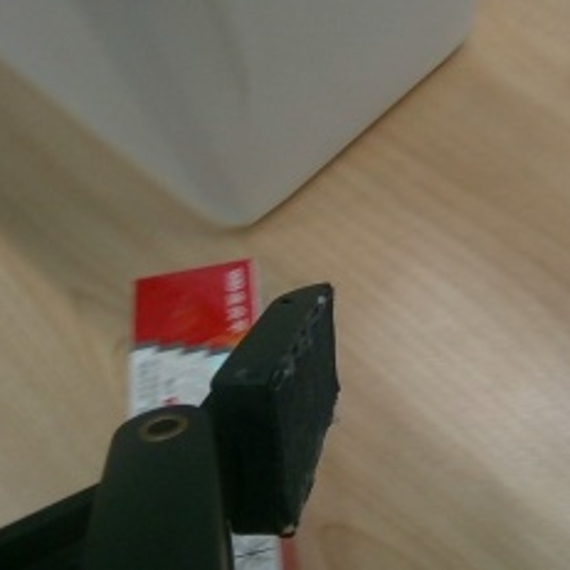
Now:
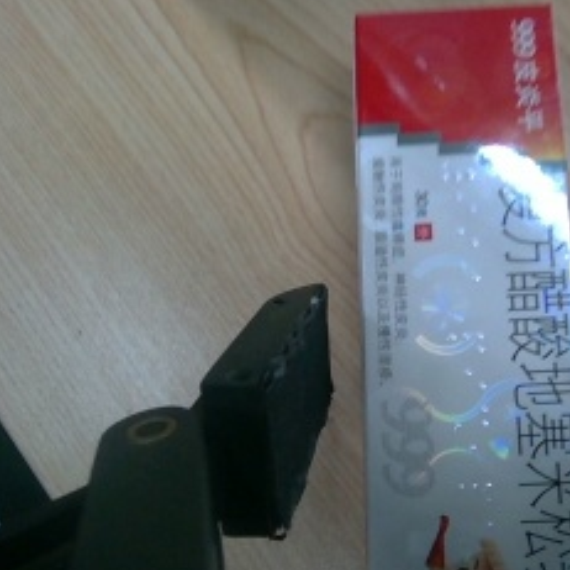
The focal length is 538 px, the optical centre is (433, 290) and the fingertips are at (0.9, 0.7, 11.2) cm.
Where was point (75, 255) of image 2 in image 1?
out of view
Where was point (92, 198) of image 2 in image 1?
out of view
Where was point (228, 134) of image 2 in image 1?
[62, 361]
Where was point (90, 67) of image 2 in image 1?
out of view
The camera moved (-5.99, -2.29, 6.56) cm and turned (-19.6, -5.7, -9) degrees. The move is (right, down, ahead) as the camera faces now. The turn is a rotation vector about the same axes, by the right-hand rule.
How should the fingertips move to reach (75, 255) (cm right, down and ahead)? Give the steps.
In image 1: out of view, so can't triangulate
Depth by eye ~ 12.9 cm
Right of the camera = (x - centre x) * depth / focal length = (75 - 433) * 12.9 / 538 = -8.6 cm
Down from the camera = (y - centre y) * depth / focal length = (255 - 290) * 12.9 / 538 = -0.8 cm
Offset = (right, down, depth) - fingertips = (-8.6, -0.8, 12.9) - (0.9, 0.7, 11.2) = (-9.5, -1.5, 1.7) cm
Would the fingertips close on that exact spot? no
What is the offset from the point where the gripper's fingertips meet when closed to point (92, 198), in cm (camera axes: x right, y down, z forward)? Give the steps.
In image 1: out of view, so can't triangulate
Depth by eye ~ 13.1 cm
Right of the camera = (x - centre x) * depth / focal length = (92 - 433) * 13.1 / 538 = -8.3 cm
Down from the camera = (y - centre y) * depth / focal length = (198 - 290) * 13.1 / 538 = -2.2 cm
Offset = (right, down, depth) - fingertips = (-8.3, -2.2, 13.1) - (0.9, 0.7, 11.2) = (-9.2, -2.9, 1.9) cm
Would the fingertips close on that exact spot? no
